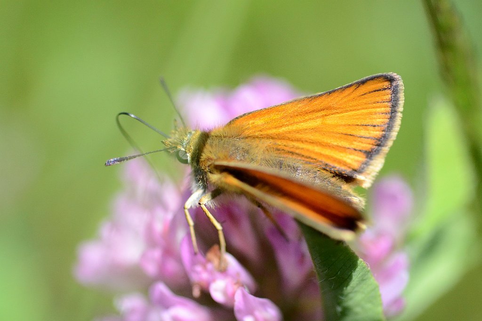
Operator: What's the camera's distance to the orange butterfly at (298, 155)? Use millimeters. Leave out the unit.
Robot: 58
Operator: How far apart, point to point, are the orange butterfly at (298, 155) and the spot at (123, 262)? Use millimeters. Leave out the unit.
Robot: 18
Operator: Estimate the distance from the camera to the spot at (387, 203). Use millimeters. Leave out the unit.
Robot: 69
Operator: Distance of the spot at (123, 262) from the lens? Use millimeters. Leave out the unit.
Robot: 66
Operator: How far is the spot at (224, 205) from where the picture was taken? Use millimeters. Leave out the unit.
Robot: 59
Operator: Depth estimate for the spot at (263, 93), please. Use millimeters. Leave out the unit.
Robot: 69
